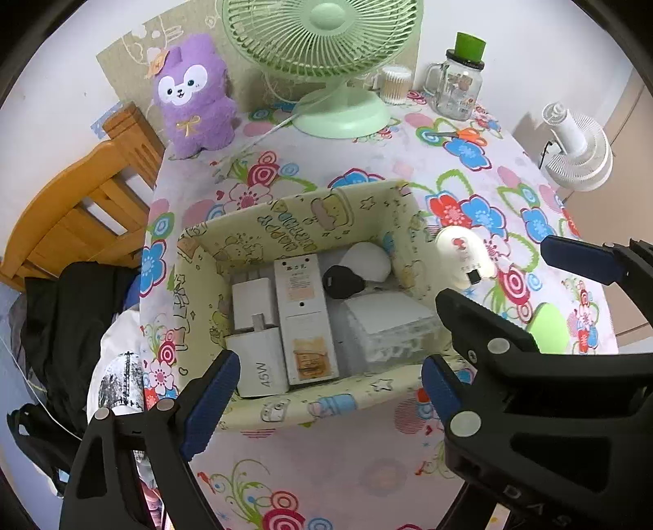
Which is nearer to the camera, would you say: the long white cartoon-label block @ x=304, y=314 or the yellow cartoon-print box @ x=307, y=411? the yellow cartoon-print box
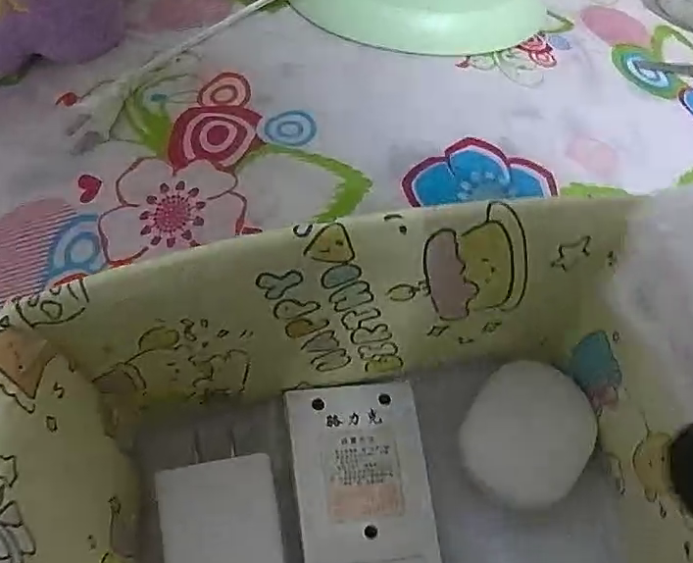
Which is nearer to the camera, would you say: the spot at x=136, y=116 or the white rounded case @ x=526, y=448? the white rounded case @ x=526, y=448
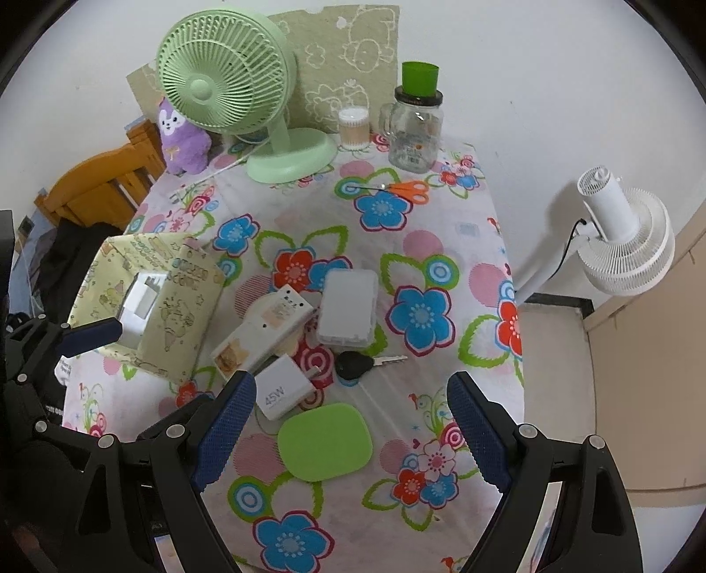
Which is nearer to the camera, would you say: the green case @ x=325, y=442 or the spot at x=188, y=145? the green case @ x=325, y=442
